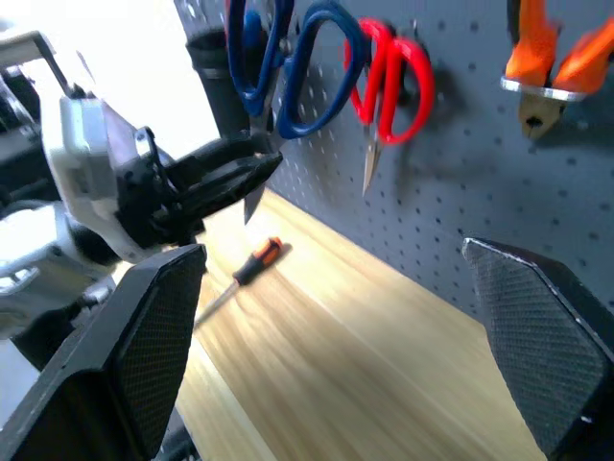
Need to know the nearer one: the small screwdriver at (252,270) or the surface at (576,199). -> the surface at (576,199)
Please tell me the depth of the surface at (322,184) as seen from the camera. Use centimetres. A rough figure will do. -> ~54cm
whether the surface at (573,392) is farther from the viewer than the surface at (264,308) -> no
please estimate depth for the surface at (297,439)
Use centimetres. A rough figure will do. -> ~35cm
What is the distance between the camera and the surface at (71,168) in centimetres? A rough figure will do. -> ~16cm
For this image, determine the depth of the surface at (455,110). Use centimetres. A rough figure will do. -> ~28cm
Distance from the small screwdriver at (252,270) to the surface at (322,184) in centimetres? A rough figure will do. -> ~15cm
